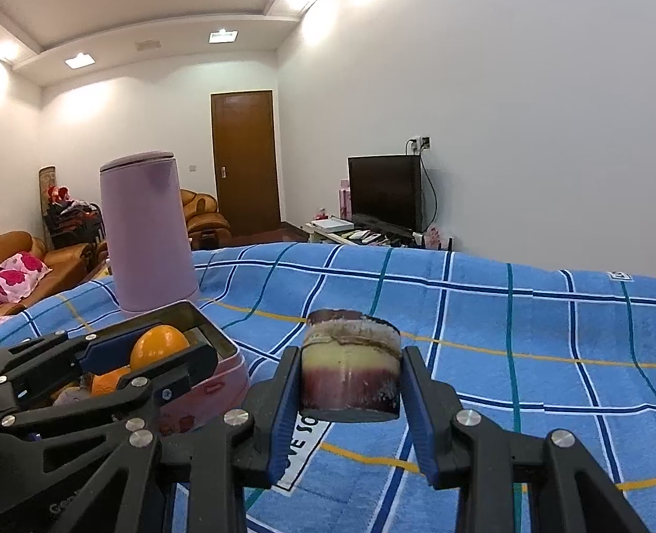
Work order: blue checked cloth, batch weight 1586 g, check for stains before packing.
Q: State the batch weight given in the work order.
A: 1586 g
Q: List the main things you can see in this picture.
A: A black gripper holding a small layered jar-like object, a lilac cylinder, an open container with orange items, a blue checked cloth, a black screen, brown seats and a wooden door.
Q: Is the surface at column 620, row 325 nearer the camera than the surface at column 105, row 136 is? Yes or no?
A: Yes
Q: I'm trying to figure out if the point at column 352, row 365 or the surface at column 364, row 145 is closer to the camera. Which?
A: point at column 352, row 365
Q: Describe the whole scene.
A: A black two-jaw gripper holds a small round object with cream and dark red layers above a blue cloth patterned with lines. A tall lilac cylinder and an open container with orange items inside sit to the left. Behind them is a white-walled room with brown seats, a closed wooden door and a black screen near the wall.
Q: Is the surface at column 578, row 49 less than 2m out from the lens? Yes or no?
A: Yes
